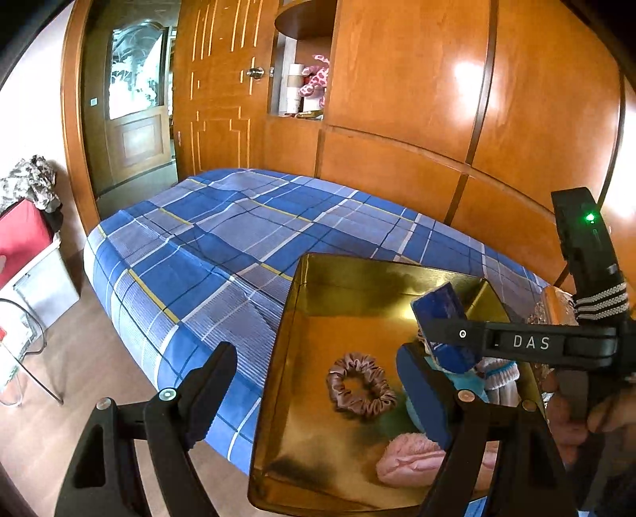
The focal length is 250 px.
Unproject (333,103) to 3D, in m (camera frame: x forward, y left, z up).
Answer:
(0.525, -0.046, 0.461)

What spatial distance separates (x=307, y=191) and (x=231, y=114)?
3.207 ft

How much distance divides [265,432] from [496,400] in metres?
0.23

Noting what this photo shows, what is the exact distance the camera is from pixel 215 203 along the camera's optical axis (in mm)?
502

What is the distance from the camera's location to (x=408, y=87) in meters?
0.41

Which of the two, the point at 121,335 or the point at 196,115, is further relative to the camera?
the point at 196,115

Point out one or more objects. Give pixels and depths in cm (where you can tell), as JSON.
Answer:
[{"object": "gold tray", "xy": [358, 275], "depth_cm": 32.1}, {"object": "brown scrunchie", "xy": [360, 386], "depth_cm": 22.6}, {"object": "pink towel", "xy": [410, 461], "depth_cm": 13.3}, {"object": "blue plaid bed", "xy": [239, 239], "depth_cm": 40.3}, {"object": "red-topped box", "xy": [20, 239]}]

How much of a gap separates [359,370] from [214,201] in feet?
1.56

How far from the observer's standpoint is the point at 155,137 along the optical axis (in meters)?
2.35

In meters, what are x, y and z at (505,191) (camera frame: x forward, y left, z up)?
(0.419, -0.443, 0.204)

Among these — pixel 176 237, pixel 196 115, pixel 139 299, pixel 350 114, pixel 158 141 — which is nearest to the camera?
pixel 139 299

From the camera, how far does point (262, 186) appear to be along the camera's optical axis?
1.952 feet

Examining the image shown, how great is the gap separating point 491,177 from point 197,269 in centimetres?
62.9

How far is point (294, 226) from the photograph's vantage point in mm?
453

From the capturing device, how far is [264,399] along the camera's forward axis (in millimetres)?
163

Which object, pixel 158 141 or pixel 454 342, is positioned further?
pixel 158 141

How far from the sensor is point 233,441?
0.627ft

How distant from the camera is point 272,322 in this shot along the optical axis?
279mm
